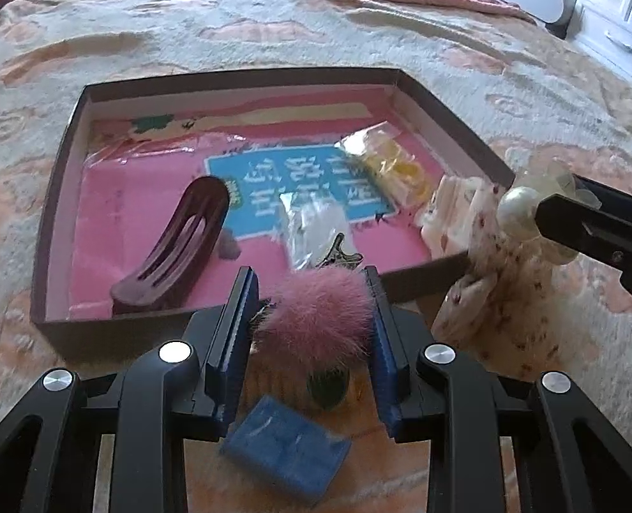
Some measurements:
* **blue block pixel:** x=284, y=446
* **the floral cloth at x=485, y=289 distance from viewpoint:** 18.3 cm
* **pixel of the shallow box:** x=51, y=226
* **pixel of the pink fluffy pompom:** x=316, y=321
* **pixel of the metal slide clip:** not visible
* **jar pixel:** not in view
